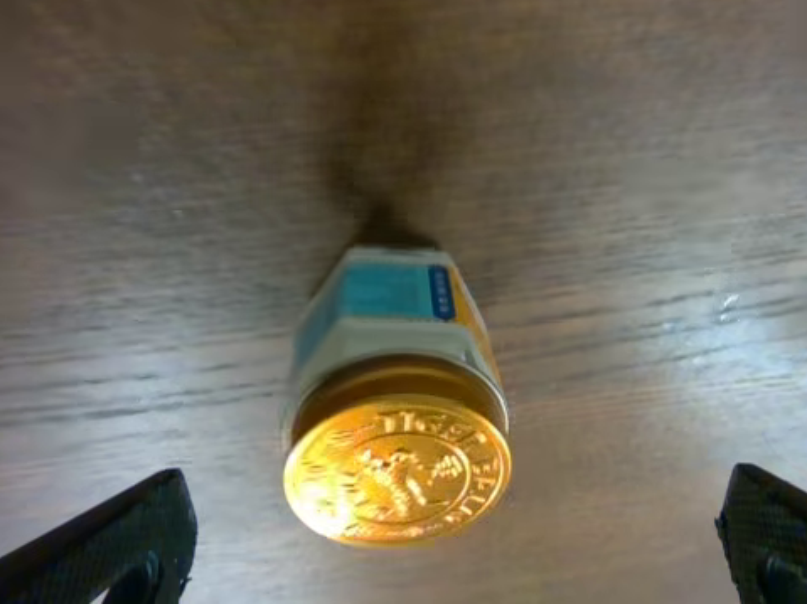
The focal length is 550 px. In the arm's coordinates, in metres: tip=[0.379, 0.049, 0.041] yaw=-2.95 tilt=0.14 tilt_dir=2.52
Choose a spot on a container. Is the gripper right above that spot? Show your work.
Container: pixel (396, 475)
Going straight down, the gripper lands at: (457, 492)
Error right in the image ≈ -0.010 m
Error up in the image ≈ 0.006 m
Image right, in the arm's axes = (cos(yaw), sin(yaw)) = (cos(-2.95), sin(-2.95)) = (-0.982, -0.190)
Image up, in the arm's axes = (-sin(yaw), cos(yaw)) = (0.190, -0.982)
Move = error right × image right + error up × image up = -0.010 × (-0.982, -0.190) + 0.006 × (0.190, -0.982) = (0.011, -0.004) m
New position = tip + move = (0.379, 0.049) + (0.011, -0.004) = (0.390, 0.045) m
Distance to move = √(0.011² + (-0.004)²) = 0.012 m
Lined up (within 0.02 m)? 0.012 < 0.02, so yes
